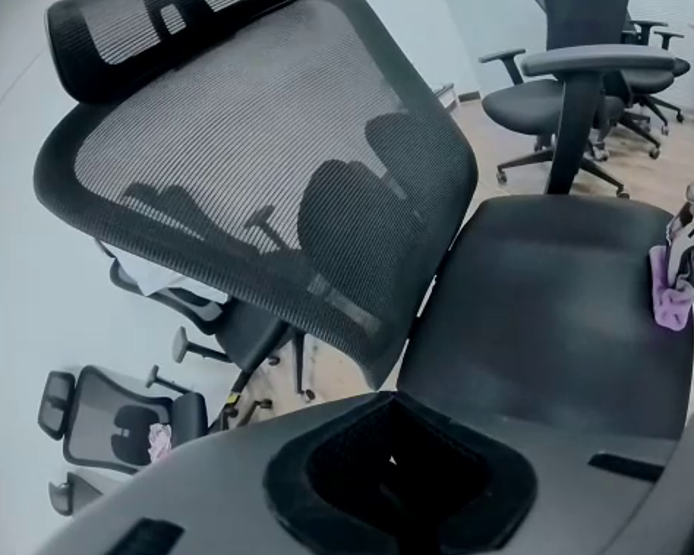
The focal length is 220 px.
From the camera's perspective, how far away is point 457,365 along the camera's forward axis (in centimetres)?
29.2

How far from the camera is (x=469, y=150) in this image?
0.346 metres

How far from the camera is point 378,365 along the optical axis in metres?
0.280

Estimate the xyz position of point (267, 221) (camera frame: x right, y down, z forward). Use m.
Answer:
(-0.079, -0.055, 0.217)

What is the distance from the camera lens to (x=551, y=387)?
0.188 meters

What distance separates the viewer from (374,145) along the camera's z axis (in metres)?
0.269

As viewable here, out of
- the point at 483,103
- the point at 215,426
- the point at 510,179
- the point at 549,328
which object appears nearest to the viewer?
the point at 549,328

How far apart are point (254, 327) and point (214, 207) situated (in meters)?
0.693

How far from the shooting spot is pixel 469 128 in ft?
4.604

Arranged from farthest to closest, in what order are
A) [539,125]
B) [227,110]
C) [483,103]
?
[483,103], [539,125], [227,110]

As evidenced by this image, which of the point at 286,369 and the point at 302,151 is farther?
the point at 286,369

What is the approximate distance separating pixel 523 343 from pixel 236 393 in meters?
1.617

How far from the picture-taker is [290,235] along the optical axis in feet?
0.746

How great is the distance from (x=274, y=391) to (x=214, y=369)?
40.7cm

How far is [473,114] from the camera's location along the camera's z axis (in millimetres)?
1496

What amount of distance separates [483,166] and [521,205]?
3.310ft

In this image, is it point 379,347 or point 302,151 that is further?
point 379,347

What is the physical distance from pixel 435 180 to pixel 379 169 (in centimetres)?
10.9

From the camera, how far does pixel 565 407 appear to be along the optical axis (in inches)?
6.38

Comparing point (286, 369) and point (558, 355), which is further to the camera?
point (286, 369)

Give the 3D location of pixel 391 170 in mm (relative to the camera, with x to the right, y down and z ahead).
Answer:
(57, -147, 283)

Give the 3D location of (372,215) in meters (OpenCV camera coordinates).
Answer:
(0.031, -0.077, 0.272)

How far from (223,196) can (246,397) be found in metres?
1.491
